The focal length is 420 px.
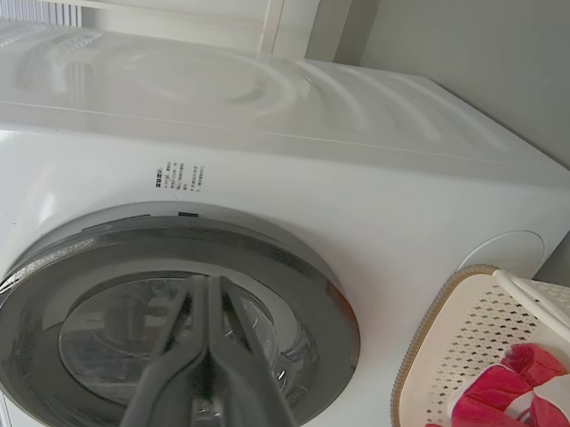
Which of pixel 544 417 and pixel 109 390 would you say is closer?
pixel 544 417

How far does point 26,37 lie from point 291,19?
0.93 meters

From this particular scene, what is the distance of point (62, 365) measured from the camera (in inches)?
20.30

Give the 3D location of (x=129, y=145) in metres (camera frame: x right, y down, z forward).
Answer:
(-0.149, -0.066, 0.388)

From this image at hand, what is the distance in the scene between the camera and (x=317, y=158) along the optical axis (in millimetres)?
441

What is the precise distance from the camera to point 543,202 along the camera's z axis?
1.729ft

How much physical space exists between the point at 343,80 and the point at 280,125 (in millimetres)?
323

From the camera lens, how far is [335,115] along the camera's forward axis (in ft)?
1.89

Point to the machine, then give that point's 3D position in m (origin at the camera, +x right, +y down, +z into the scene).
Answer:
(417, 169), at (0.130, -0.044, 0.473)

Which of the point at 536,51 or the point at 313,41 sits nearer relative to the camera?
the point at 536,51

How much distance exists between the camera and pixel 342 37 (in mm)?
1205

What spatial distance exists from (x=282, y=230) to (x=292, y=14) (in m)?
1.12

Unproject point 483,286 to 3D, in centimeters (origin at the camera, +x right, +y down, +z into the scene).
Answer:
(23.0, 8.9, 54.9)

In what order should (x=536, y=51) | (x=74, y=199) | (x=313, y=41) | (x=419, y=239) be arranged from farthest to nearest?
1. (x=313, y=41)
2. (x=536, y=51)
3. (x=419, y=239)
4. (x=74, y=199)

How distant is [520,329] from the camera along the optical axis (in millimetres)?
596

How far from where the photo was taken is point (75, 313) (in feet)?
1.56

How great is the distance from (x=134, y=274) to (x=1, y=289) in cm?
14.8

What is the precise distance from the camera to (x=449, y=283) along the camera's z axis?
0.56 meters
